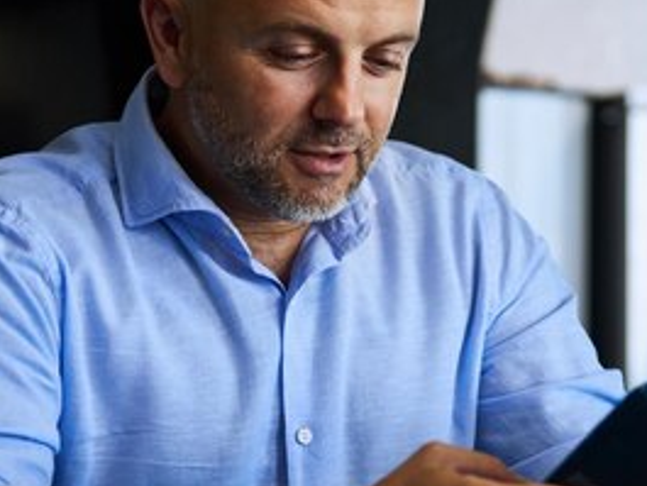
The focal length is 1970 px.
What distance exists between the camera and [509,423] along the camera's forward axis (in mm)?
2012

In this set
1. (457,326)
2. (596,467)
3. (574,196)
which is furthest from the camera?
(574,196)

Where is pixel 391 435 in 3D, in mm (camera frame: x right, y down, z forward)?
(68, 193, 1969)

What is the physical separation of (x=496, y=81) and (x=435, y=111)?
1.86m

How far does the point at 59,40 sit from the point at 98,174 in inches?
86.7

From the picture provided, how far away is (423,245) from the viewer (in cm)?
205

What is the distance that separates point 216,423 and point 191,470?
0.16 ft

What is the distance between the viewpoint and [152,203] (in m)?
1.88

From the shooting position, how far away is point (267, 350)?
190 centimetres

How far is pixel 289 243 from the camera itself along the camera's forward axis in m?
1.97

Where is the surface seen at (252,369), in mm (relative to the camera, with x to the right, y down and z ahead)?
(-67, 121, 1893)

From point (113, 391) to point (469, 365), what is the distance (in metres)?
0.39

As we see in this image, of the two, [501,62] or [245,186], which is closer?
[245,186]

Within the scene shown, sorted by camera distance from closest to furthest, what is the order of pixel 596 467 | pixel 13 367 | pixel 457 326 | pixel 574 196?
1. pixel 596 467
2. pixel 13 367
3. pixel 457 326
4. pixel 574 196

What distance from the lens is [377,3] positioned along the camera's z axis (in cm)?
180

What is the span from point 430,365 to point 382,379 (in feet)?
0.19

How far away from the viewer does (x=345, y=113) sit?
181cm

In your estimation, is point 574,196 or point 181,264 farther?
point 574,196

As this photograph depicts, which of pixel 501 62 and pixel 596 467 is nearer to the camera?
pixel 596 467

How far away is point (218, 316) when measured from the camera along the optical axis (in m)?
1.89

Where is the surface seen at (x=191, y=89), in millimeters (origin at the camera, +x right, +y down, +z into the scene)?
(-127, -148, 1928)

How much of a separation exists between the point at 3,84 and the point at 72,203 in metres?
2.20

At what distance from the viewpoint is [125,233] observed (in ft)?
6.17
